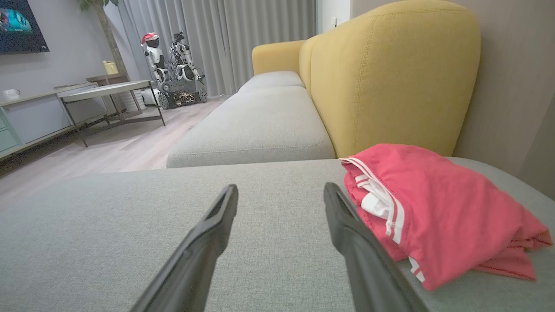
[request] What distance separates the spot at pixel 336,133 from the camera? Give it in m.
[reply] 0.69 m
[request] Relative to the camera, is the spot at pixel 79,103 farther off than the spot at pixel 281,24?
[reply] Nope
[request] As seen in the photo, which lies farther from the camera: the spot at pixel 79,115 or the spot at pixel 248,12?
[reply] The spot at pixel 248,12
